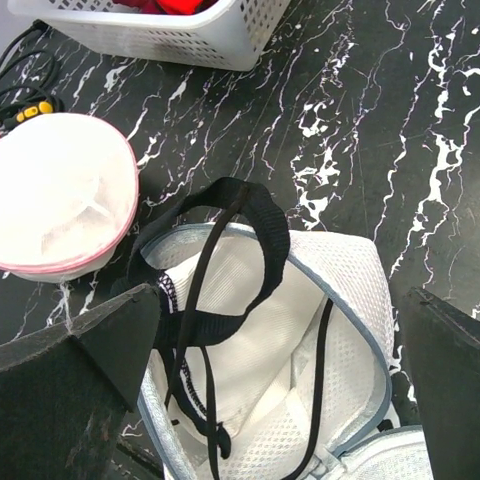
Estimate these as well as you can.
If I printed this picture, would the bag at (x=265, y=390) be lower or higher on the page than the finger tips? lower
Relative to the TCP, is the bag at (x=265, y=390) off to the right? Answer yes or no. no
